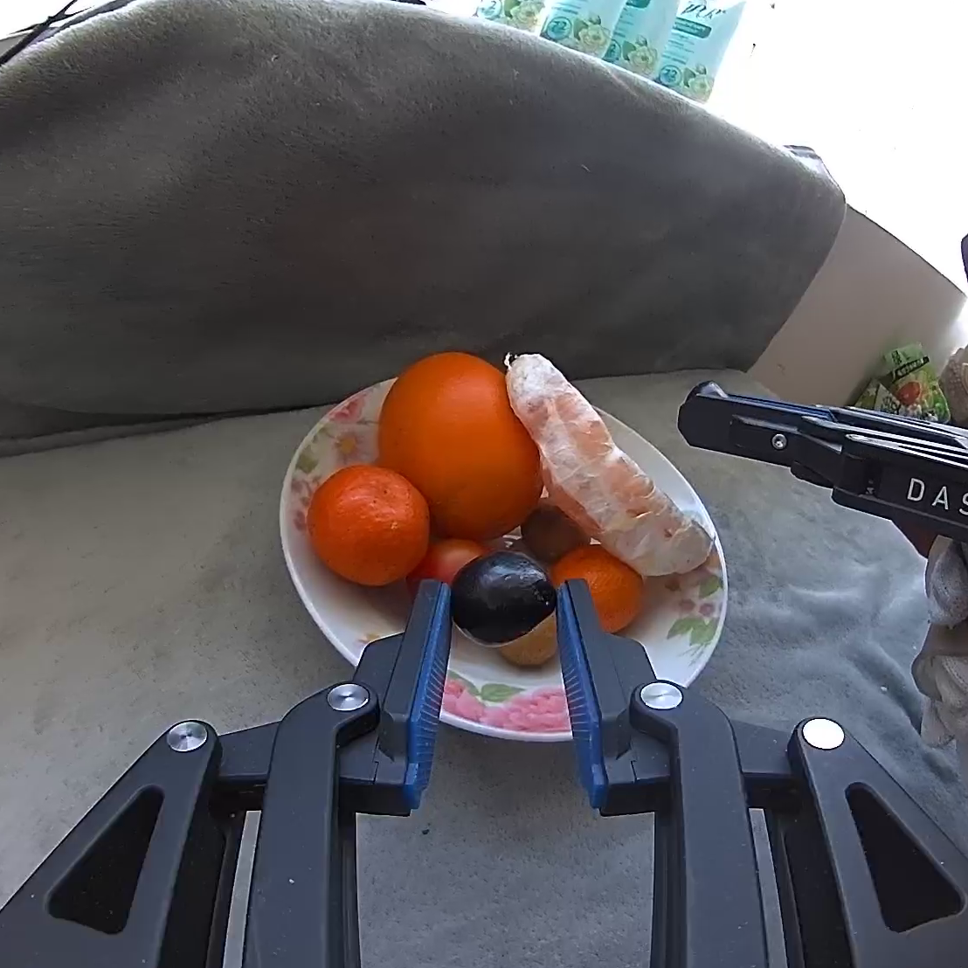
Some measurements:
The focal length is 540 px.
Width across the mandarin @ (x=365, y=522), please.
Probably around 4.0 centimeters.
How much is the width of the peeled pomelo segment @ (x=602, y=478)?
About 2.8 centimeters across.
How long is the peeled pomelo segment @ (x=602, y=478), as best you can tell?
9.7 centimeters or so.
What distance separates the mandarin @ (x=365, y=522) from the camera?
15.9 centimeters or so.
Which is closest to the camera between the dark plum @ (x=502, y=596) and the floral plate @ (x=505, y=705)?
The nearer one is the dark plum.
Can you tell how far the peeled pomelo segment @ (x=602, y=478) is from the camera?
17.6 centimeters or so.
